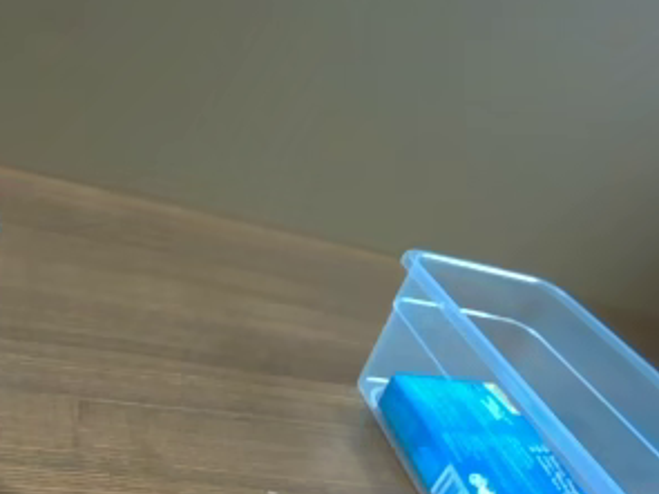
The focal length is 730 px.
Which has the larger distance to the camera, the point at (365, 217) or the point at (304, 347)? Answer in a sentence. Comparing the point at (304, 347) and the point at (365, 217), the more distant object is the point at (365, 217).
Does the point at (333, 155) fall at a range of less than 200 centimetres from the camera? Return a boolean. True
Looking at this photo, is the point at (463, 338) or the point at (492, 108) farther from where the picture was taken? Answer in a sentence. Ranking the point at (463, 338) and the point at (492, 108) by depth, the farther comes out as the point at (492, 108).
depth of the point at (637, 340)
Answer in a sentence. The point at (637, 340) sits 80.7 centimetres from the camera.
